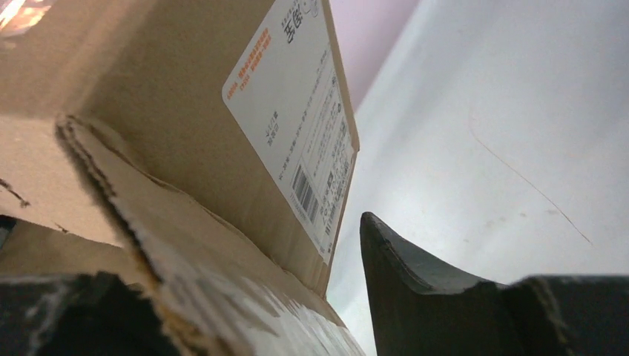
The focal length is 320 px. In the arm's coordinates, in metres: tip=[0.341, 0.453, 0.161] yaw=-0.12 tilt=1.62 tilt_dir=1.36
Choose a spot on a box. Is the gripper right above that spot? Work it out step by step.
Box: at (179, 136)
Where the gripper would land: (539, 282)
Offset right in the image ≈ 0.046 m, after correcting for the viewing angle (in raw pixels, the point is left of the landing spot)
Offset up in the image ≈ -0.029 m, after correcting for the viewing angle (in raw pixels, the point is above the landing spot)
Image right, in the arm's axes = (cos(yaw), sin(yaw)) = (cos(-0.12), sin(-0.12)) = (0.993, -0.120)
Image up, in the arm's axes = (-sin(yaw), cos(yaw)) = (0.120, 0.993)
Move = offset right × image right + offset up × image up = 0.046 × (0.993, -0.120) + (-0.029) × (0.120, 0.993) = (0.042, -0.034) m
Goal = tip + move = (0.341, 0.453) + (0.042, -0.034) = (0.383, 0.419) m
Distance to move = √(0.042² + (-0.034)²) = 0.054 m
Lined up (within 0.02 m)? 0.054 ≥ 0.02, so no
